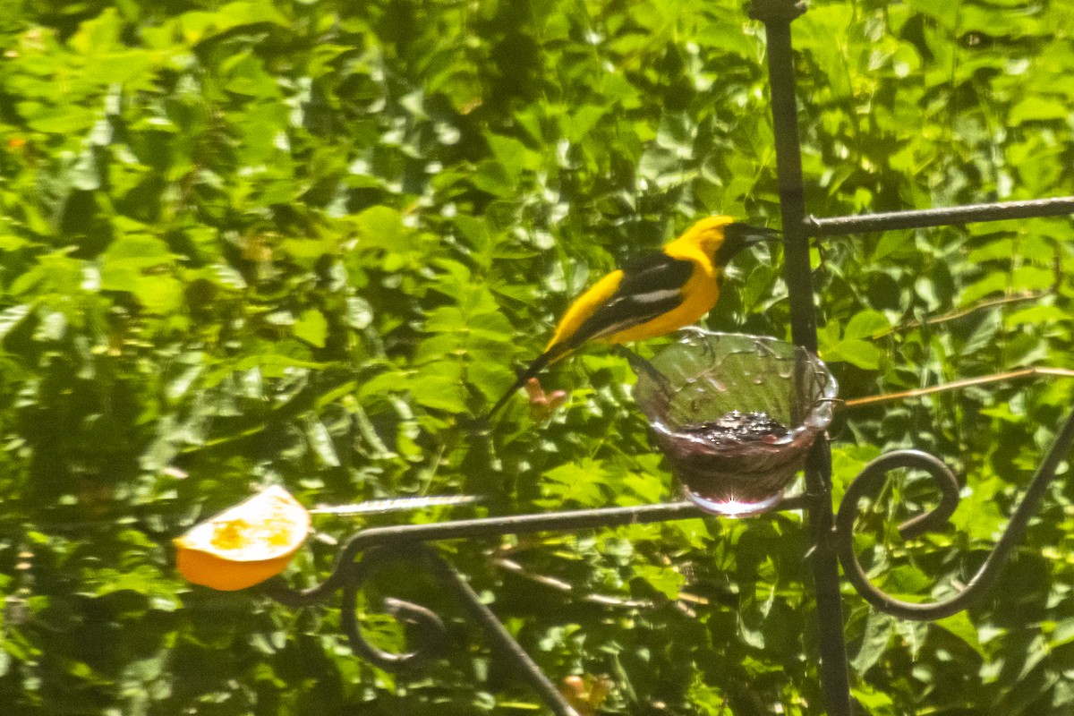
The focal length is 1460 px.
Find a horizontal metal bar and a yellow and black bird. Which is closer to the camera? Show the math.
Horizontal metal bar: pixel (490, 528), depth ≈ 72.8 cm
Yellow and black bird: pixel (650, 294), depth ≈ 84.9 cm
Comparison: 72.8 < 84.9
Closer: horizontal metal bar
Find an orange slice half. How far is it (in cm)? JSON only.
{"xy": [243, 541], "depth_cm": 74.4}
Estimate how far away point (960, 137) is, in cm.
103.1
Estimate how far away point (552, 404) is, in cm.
102.7
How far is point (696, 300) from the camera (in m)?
0.850
